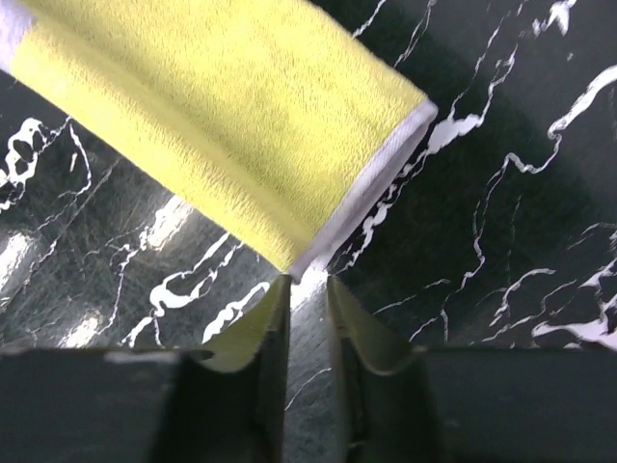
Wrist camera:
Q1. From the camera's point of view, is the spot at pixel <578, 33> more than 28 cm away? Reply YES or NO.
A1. NO

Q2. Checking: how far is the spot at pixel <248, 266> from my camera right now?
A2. 21.4 cm

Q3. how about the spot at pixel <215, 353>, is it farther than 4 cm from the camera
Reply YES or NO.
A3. YES

